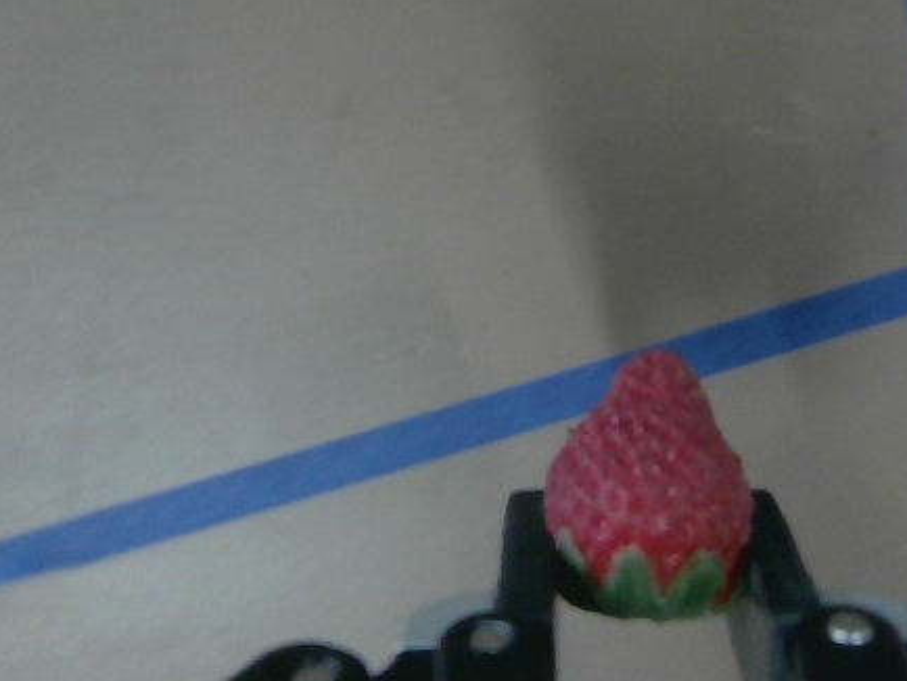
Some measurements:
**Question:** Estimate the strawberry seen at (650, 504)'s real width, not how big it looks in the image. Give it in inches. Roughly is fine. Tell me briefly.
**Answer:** Looks like 1 inch.

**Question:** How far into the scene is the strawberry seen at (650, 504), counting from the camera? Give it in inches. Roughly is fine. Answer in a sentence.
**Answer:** The camera is 5 inches from the strawberry seen at (650, 504).

